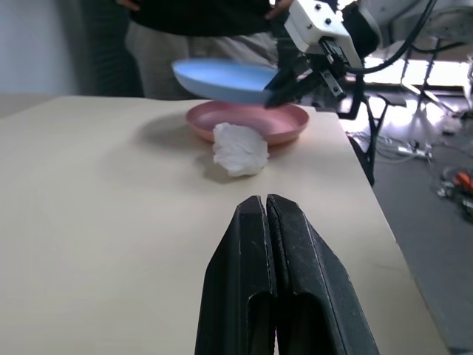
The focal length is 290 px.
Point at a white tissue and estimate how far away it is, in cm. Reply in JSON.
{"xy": [240, 148], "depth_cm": 31.3}
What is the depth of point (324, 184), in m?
0.312
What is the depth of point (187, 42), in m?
0.804
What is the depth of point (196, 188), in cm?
30.1
